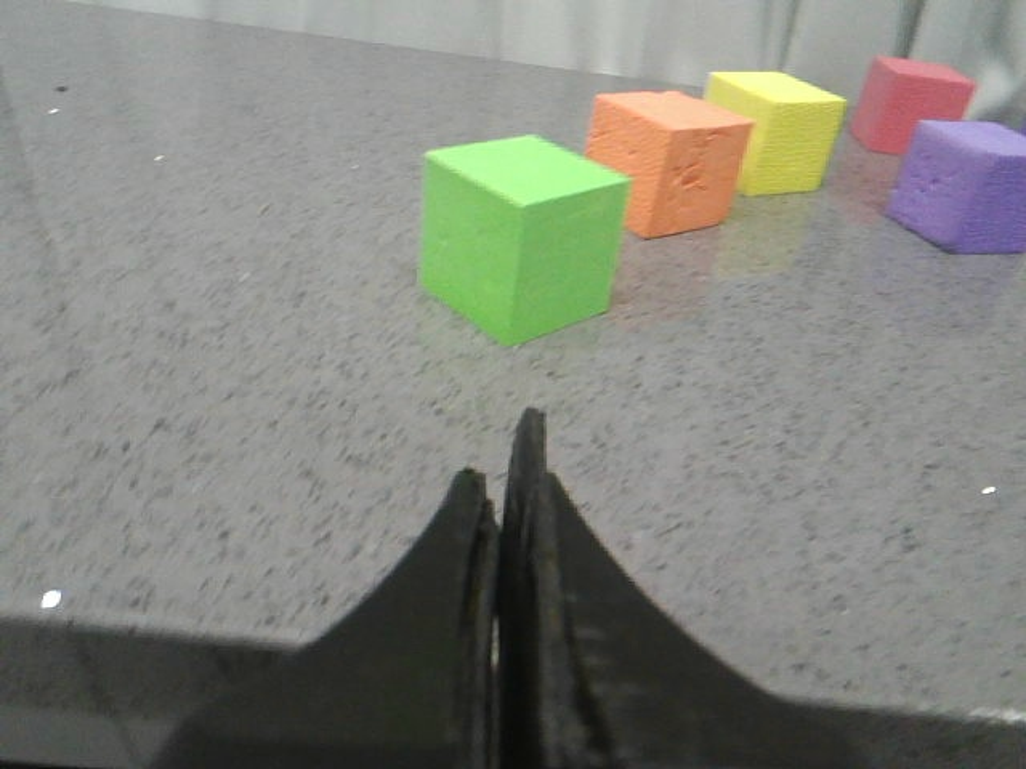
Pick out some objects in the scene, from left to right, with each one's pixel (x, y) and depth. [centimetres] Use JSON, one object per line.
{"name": "green cube", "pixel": [521, 236], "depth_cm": 28.8}
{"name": "orange cube", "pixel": [682, 154], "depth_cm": 40.1}
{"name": "yellow cube", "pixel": [797, 122], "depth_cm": 48.0}
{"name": "red cube", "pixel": [898, 93], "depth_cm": 59.1}
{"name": "purple cube", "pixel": [961, 186], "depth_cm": 44.1}

